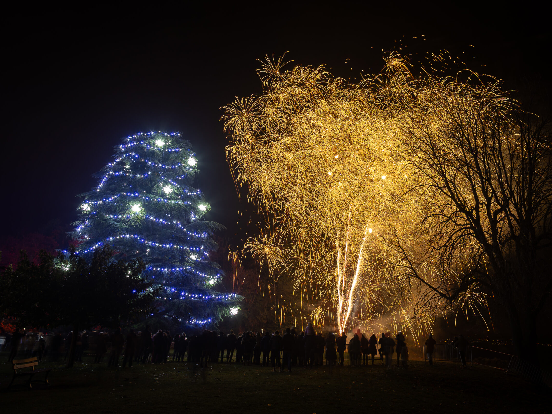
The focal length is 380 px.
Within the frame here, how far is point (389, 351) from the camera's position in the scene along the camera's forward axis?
14.6m

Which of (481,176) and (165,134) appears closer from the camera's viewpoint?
(481,176)

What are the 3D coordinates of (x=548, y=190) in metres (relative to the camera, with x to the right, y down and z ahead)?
(9.48, -0.58, 12.95)

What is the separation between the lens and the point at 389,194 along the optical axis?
16419mm

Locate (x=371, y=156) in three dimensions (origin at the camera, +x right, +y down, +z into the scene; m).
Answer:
(4.17, -2.21, 16.37)

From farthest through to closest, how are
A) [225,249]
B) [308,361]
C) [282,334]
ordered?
[225,249] > [282,334] > [308,361]

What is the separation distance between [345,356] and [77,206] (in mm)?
18530

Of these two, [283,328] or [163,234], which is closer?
[163,234]

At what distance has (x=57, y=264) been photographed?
47.9 feet

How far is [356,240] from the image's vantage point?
734 inches

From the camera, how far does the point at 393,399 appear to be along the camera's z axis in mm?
8558

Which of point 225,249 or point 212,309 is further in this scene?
point 225,249

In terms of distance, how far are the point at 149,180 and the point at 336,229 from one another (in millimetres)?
13195

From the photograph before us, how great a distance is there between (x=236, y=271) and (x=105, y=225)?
2083 cm

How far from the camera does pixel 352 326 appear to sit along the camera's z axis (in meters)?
24.2

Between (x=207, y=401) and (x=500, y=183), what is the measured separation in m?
11.2

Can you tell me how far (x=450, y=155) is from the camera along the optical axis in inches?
546

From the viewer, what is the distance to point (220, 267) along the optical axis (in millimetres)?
25786

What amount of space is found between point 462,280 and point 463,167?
4244mm

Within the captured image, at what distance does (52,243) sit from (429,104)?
42617 mm

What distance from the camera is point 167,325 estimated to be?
21465mm

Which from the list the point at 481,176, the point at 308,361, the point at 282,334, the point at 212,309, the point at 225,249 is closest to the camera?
the point at 481,176

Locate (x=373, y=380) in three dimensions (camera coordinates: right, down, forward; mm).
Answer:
(2868, 5128, 11094)
